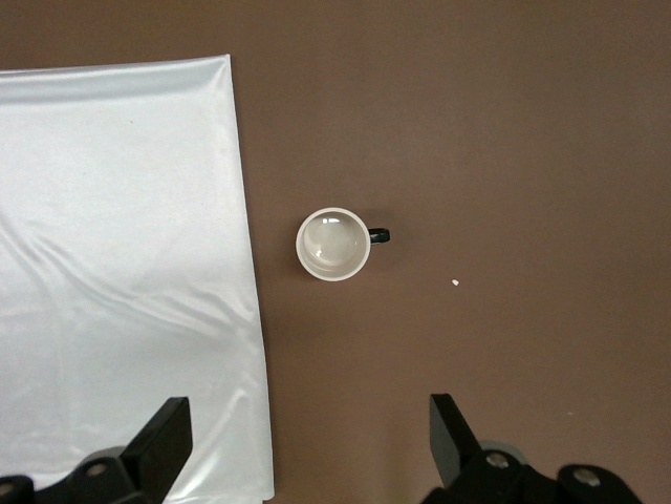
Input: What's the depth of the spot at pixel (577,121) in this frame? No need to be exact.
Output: 59 cm
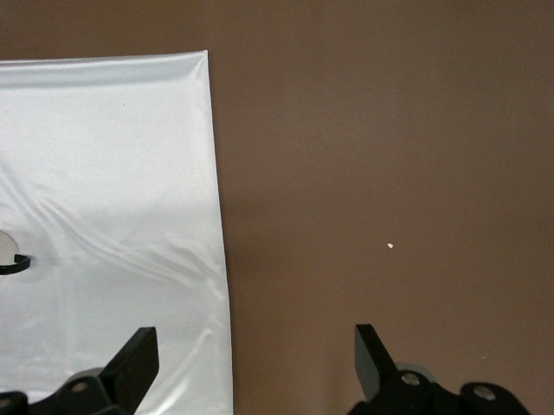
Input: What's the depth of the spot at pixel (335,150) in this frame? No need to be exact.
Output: 58 cm
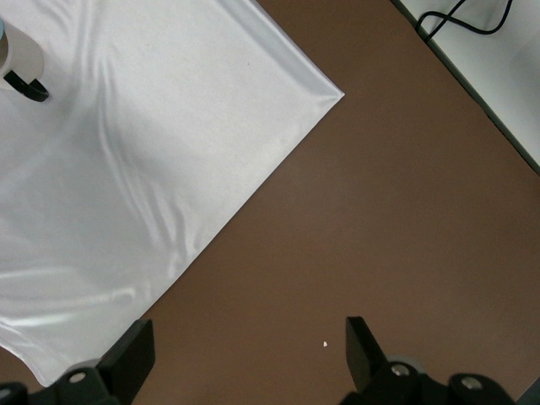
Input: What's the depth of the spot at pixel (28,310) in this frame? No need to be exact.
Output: 53 cm
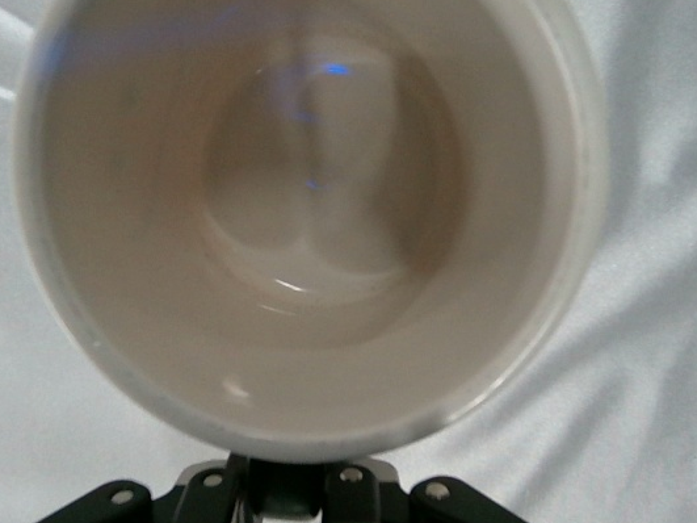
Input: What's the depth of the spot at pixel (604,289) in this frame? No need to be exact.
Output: 19 cm
